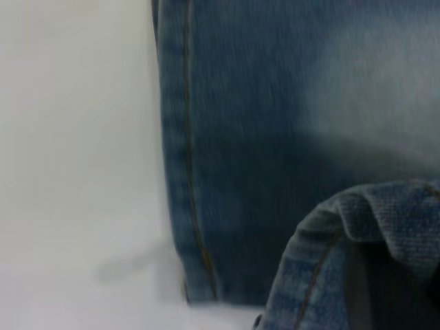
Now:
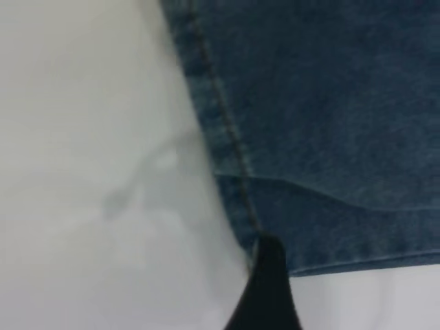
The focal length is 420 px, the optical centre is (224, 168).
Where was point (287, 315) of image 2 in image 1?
on the gripper
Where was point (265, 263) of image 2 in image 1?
on the gripper
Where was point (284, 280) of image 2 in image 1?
on the gripper
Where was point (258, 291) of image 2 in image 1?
on the gripper
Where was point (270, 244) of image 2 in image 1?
on the gripper
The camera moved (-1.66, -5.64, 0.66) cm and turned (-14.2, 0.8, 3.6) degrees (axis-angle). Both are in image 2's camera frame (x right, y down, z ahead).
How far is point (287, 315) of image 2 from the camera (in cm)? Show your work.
Match in image 1: it moves with the camera, so can't triangulate
Depth by eye ≈ 8.6 cm
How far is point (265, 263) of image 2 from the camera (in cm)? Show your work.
Match in image 1: it moves with the camera, so can't triangulate
Depth by eye ≈ 10.7 cm
